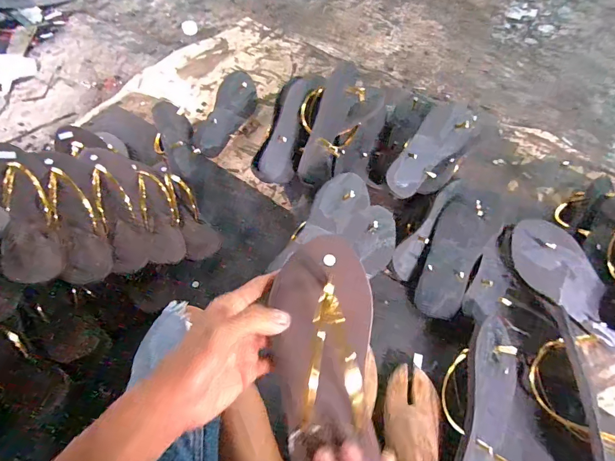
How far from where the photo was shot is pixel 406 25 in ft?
3.78

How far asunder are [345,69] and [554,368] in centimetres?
63.7

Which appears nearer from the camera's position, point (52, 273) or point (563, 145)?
point (52, 273)

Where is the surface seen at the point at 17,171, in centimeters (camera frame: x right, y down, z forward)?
(-44.2, -9.0, 56.2)

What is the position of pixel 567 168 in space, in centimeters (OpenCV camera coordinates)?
(56.9, -13.5, 80.6)

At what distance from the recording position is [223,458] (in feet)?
1.45

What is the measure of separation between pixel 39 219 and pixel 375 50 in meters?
0.96

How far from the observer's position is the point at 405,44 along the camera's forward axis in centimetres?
110.7

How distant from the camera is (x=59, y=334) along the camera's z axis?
62.3cm

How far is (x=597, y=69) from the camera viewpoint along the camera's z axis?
3.314 ft

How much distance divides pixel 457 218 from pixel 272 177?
36.5 centimetres

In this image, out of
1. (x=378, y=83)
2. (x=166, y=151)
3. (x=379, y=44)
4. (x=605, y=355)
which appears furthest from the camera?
(x=379, y=44)

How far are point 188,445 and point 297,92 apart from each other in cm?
62.6

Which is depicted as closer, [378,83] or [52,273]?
[52,273]

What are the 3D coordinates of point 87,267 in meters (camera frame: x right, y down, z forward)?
(-0.383, 0.064, 0.640)

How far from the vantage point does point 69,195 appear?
1.993 feet

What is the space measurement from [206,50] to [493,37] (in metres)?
0.88

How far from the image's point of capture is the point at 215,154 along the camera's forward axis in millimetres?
863

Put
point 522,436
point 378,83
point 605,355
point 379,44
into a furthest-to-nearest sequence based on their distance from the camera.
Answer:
point 379,44 > point 378,83 > point 605,355 > point 522,436

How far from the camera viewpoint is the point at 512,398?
54.9cm

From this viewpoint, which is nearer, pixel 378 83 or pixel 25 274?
pixel 25 274

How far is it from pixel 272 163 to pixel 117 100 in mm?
571

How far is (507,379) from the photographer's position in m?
0.55
